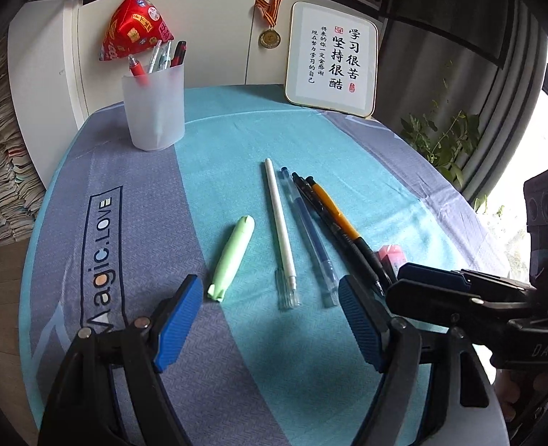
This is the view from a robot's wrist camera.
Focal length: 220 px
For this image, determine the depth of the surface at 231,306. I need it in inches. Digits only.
5.0

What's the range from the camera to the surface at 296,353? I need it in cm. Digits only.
11.3

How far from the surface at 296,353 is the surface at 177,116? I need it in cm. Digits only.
25.8

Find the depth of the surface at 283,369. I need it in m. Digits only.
0.106

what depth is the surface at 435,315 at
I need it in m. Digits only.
0.078

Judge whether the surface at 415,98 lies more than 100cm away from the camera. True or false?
false

